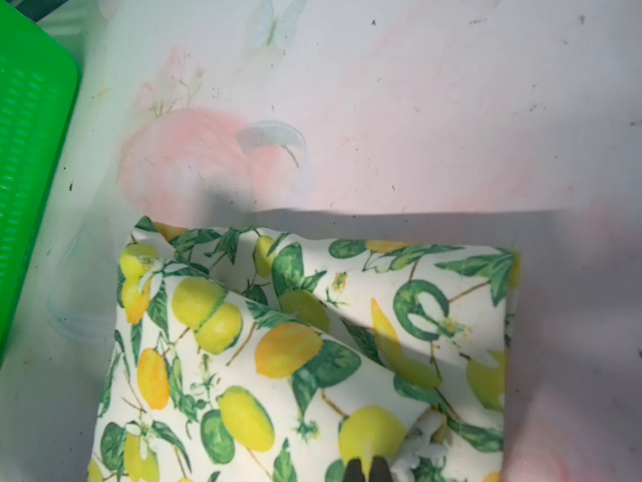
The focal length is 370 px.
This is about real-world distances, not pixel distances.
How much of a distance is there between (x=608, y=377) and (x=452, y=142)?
0.09 meters

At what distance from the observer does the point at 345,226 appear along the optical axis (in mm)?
170

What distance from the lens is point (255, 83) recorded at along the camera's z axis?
0.741ft

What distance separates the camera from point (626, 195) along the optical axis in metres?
0.11

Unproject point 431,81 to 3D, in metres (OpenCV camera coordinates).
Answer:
(0.048, -0.062, 0.157)

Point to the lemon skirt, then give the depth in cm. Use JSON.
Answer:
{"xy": [293, 354], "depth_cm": 12.2}

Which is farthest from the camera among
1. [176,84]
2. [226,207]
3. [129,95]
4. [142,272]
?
[129,95]

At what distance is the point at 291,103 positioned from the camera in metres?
0.20

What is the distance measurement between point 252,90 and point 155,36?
13.0cm

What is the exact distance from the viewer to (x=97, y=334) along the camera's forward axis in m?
0.28

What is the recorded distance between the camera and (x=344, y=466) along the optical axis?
0.337 feet

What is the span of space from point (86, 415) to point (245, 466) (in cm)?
19.9

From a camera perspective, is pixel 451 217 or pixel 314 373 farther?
pixel 451 217

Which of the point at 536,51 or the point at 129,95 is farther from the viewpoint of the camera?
the point at 129,95

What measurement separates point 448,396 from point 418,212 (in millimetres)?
70

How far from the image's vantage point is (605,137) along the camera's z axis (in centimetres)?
11.5

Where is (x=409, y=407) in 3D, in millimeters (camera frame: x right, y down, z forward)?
(25, 43, 100)

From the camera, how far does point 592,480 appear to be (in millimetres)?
99
